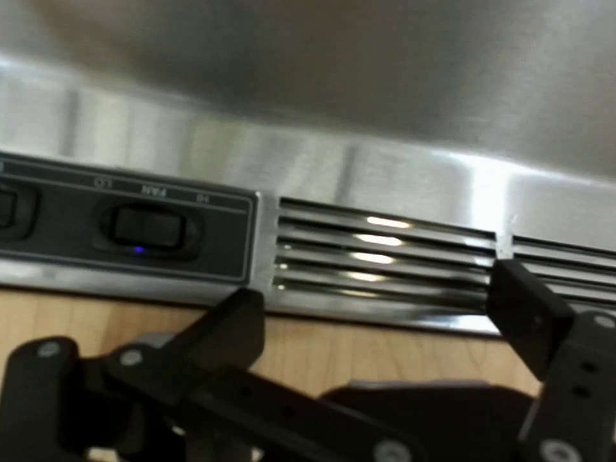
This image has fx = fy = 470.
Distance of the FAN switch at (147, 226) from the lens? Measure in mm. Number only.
134

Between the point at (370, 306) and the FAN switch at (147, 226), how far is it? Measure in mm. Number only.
75

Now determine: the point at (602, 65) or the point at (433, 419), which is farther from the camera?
point at (602, 65)

